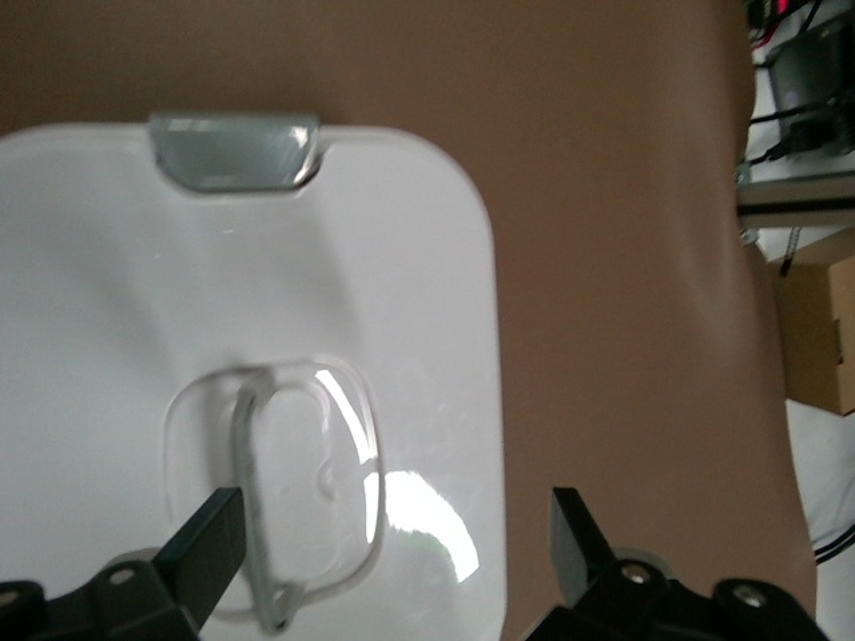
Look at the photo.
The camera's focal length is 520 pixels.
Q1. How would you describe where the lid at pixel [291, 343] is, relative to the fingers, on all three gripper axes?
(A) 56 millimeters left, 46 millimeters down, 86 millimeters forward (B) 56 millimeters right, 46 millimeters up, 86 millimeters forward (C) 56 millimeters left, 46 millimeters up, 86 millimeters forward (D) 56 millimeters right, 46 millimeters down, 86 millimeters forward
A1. C

